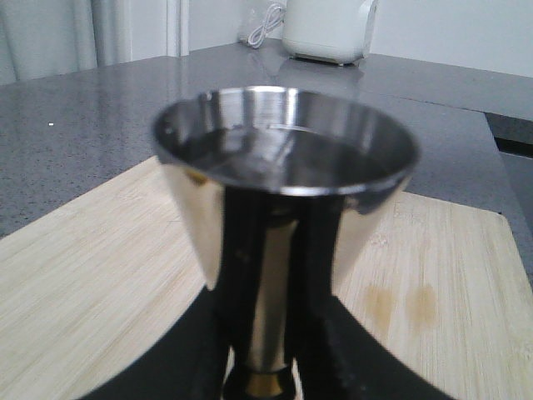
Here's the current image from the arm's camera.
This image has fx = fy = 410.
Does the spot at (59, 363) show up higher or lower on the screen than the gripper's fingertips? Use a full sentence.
The spot at (59, 363) is lower in the image.
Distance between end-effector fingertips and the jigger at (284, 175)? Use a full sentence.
From the fingertips, the distance to the jigger at (284, 175) comes to 1.5 in.
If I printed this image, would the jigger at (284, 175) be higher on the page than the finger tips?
Yes.
